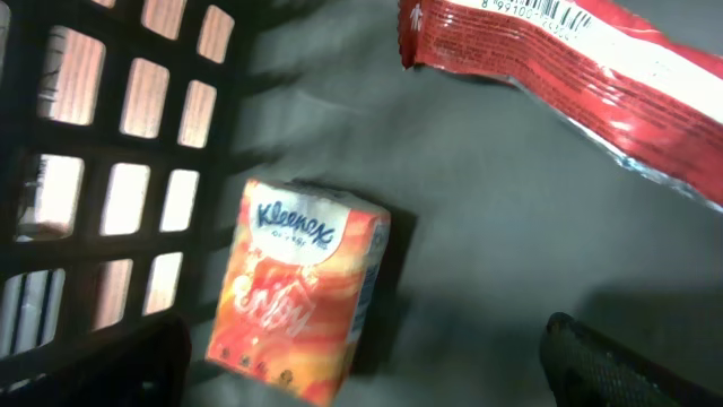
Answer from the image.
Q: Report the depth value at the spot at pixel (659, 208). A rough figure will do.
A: 0.13 m.
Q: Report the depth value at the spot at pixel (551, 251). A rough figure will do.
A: 0.13 m.
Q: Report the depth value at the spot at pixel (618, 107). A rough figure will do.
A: 0.10 m.
